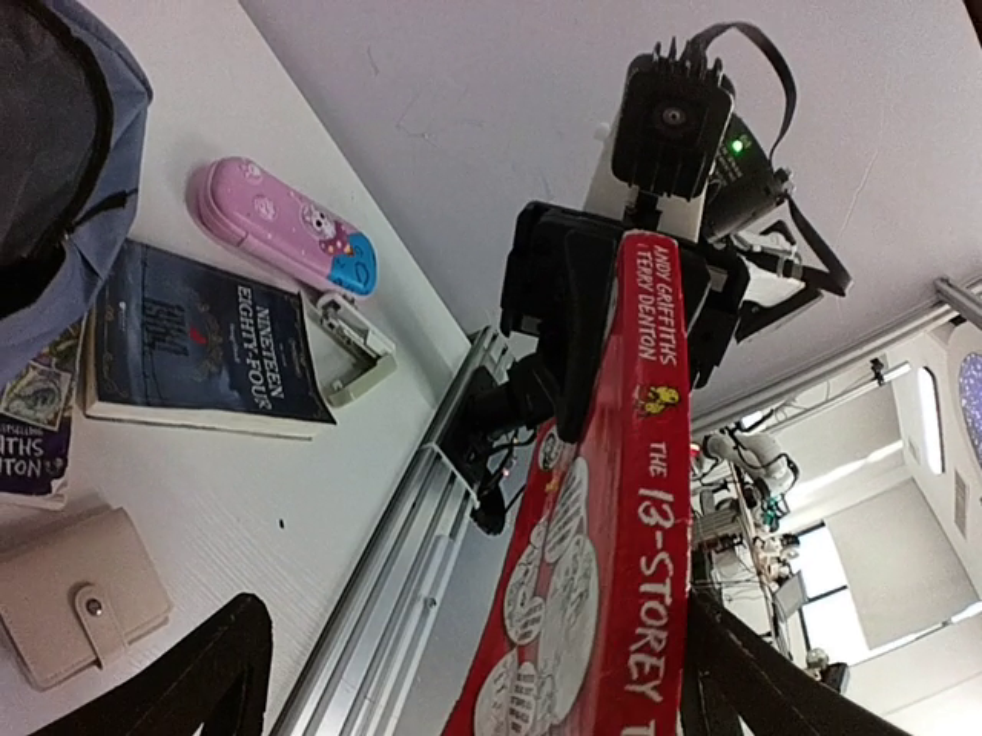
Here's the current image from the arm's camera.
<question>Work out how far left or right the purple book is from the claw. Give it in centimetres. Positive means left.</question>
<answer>+25.7</answer>
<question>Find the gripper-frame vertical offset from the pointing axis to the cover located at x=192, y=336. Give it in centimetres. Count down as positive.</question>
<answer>+5.2</answer>
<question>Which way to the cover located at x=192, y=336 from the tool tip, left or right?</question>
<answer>left</answer>
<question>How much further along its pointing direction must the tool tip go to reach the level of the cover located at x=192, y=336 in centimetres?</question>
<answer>26.8</answer>
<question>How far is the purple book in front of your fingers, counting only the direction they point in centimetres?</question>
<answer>13.4</answer>
